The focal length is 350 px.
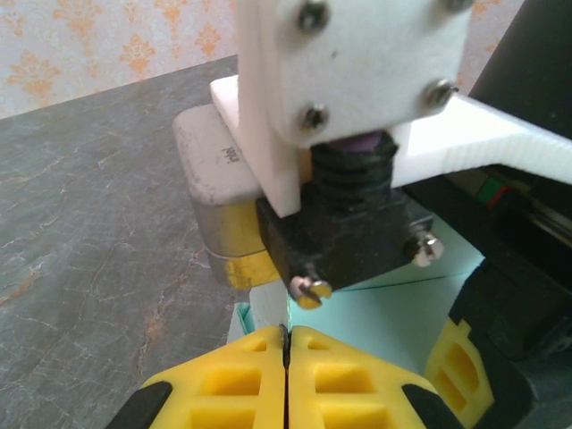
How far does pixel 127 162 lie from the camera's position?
371mm

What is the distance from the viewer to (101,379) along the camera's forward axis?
0.673ft

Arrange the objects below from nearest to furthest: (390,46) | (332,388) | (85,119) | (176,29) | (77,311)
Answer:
(390,46) < (332,388) < (77,311) < (85,119) < (176,29)

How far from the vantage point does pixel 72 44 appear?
0.436m

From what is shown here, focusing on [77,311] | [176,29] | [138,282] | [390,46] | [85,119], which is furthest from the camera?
[176,29]

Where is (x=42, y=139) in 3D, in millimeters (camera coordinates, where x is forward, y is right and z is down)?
(382, -263, -83)

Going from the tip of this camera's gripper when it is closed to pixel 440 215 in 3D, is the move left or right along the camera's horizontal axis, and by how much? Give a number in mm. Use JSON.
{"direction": "right", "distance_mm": 41}

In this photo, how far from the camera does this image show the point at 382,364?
0.070m

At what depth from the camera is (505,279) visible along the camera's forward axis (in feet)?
0.240

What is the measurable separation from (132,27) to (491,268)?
55.7 cm

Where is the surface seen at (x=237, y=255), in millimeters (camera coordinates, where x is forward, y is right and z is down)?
(63, -8, 7)

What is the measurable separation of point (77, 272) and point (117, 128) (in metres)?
0.221

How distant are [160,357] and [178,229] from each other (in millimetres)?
116

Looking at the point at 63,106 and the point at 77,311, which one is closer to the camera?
the point at 77,311

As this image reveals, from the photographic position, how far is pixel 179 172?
0.366 metres

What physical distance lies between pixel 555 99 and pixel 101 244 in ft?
0.968

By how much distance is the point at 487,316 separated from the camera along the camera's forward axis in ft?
0.251

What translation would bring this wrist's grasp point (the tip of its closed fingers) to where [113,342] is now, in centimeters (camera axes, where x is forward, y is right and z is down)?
(12.9, -10.9, 4.7)

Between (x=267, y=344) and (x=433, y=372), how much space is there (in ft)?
0.174

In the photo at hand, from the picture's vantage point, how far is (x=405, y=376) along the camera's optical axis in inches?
2.56

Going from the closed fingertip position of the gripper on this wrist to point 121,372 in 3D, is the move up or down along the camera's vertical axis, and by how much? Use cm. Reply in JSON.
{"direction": "down", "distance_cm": 6.0}

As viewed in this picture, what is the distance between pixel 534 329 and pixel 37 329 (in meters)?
0.263

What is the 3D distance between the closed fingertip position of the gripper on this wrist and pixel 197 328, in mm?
160

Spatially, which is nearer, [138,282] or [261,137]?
[261,137]

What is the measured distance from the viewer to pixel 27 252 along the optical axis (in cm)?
26.7

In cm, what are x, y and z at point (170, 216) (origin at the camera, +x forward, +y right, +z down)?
(31.5, -10.0, 0.1)

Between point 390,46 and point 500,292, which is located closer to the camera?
point 390,46
